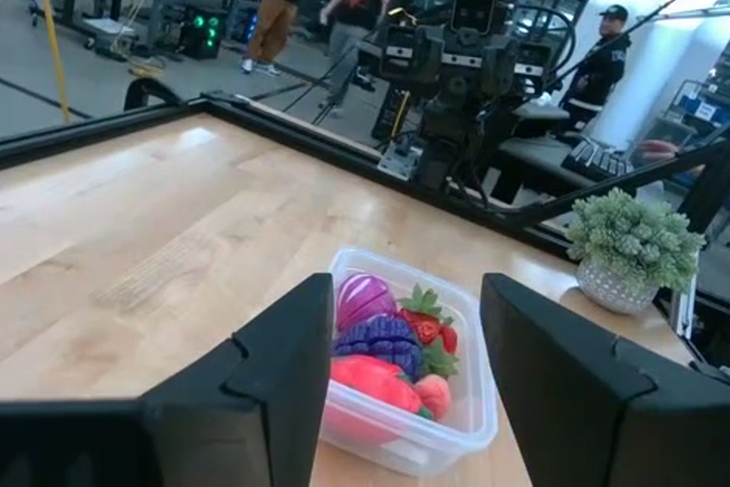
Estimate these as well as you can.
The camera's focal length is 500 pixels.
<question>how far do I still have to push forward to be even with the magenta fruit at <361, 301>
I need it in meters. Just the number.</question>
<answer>0.222</answer>
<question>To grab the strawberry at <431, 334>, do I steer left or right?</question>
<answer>right</answer>
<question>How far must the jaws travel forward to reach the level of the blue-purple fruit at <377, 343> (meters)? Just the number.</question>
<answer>0.179</answer>
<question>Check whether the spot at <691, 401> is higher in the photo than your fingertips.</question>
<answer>no</answer>
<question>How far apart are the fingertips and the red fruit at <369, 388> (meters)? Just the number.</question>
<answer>0.186</answer>
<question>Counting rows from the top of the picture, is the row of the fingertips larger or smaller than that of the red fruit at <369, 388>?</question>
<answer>smaller</answer>
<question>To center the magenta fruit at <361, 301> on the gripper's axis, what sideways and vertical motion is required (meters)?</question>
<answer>left by 0.013, down by 0.128</answer>
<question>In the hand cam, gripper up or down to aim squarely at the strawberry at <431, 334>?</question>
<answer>down</answer>
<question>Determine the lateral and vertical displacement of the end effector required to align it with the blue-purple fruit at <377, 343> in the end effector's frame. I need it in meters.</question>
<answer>left by 0.003, down by 0.134</answer>
